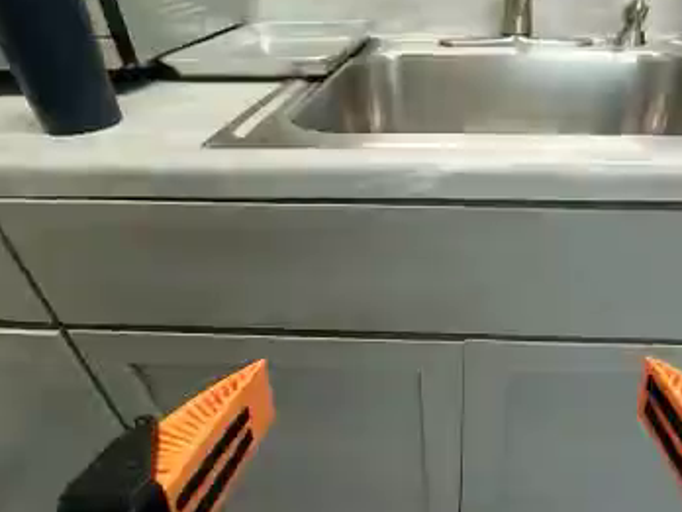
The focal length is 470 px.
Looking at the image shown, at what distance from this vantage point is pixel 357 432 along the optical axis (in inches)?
22.40

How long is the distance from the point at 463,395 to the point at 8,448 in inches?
23.64

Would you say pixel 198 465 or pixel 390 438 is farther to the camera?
pixel 390 438

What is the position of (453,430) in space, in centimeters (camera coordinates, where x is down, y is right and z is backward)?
(20.9, 13.1, -53.3)

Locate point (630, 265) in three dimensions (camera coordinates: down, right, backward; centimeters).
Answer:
(0.9, 26.1, -38.1)

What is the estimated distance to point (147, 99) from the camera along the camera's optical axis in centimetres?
62.8

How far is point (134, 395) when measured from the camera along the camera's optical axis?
61.0cm

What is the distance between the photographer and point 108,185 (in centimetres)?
48.2

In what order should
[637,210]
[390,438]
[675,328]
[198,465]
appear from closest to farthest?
[198,465] < [637,210] < [675,328] < [390,438]

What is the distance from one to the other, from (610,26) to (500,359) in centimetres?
68.8

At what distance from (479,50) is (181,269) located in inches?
22.75

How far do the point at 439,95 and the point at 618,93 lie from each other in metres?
0.30

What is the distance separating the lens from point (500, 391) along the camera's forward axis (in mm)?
486

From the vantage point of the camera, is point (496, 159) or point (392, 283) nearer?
point (496, 159)

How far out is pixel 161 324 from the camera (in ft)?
1.80

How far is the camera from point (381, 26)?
891 mm

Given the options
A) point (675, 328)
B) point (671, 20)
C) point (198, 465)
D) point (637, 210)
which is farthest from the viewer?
point (671, 20)

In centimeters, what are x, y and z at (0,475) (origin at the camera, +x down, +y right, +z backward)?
(30.5, -45.7, -74.9)

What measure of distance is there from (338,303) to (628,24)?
0.67m

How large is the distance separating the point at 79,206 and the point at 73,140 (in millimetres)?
78

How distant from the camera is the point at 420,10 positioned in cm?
86.0

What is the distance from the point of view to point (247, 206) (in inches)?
17.92
